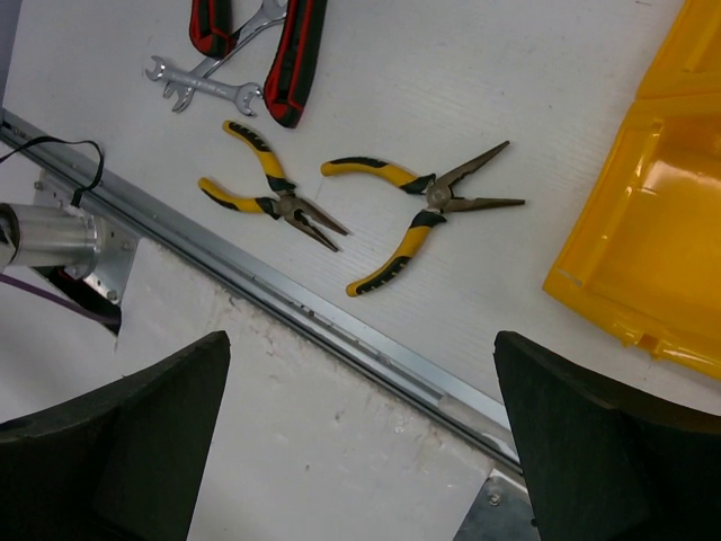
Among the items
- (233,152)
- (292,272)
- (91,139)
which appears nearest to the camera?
(292,272)

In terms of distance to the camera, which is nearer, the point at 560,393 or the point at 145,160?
the point at 560,393

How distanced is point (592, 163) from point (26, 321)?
0.68 m

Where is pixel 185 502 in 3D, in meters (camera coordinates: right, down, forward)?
(-0.046, 0.058, 0.112)

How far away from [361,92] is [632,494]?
0.34m

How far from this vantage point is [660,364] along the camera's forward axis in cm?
27.0

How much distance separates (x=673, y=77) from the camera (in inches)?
8.89

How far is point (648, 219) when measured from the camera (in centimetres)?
26.5

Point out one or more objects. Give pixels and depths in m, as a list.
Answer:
- cutters (295, 47): 0.366 m
- wrench (210, 83): 0.419 m
- metal rail (282, 295): 0.397 m
- pliers (419, 211): 0.327 m

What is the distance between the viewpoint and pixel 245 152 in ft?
1.34

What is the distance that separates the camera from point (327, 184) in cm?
37.1

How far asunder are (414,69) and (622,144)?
0.16m

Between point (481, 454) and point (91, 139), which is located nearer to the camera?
point (481, 454)

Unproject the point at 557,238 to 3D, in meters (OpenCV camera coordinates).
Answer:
(0.127, -0.023, 0.294)

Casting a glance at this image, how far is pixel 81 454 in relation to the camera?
0.07m

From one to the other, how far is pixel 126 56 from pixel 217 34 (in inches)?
6.02

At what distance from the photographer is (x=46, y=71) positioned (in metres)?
0.54

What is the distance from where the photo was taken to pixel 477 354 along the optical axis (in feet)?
1.05
